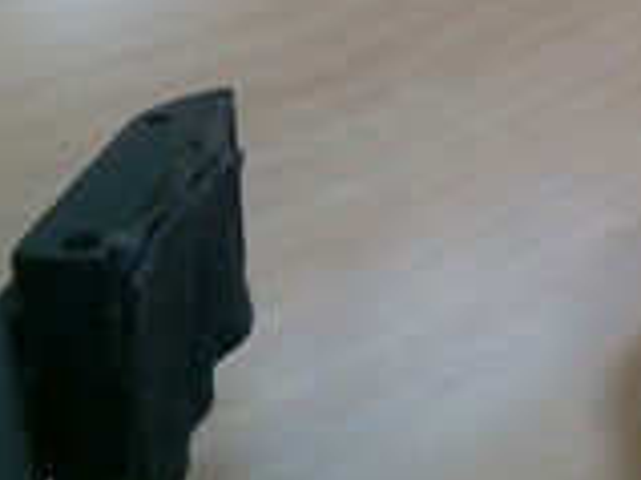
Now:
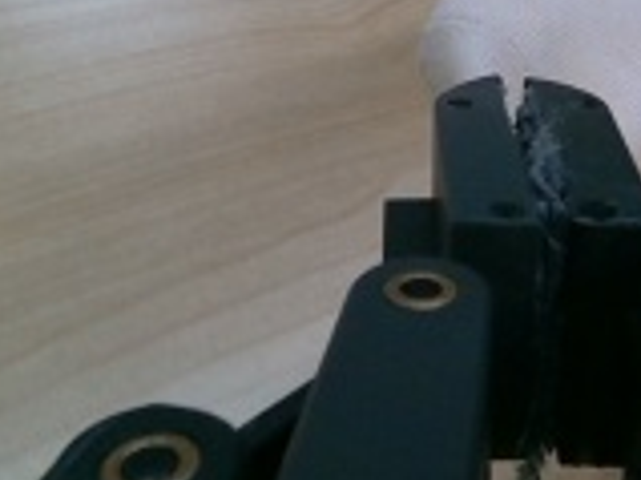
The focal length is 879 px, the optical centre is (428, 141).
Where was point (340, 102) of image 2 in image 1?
out of view
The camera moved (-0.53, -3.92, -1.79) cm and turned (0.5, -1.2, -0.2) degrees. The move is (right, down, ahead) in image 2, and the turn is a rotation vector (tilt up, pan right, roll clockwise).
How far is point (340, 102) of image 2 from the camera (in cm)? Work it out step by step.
Same point in image 1: out of view, so can't triangulate
Depth ≈ 20.9 cm
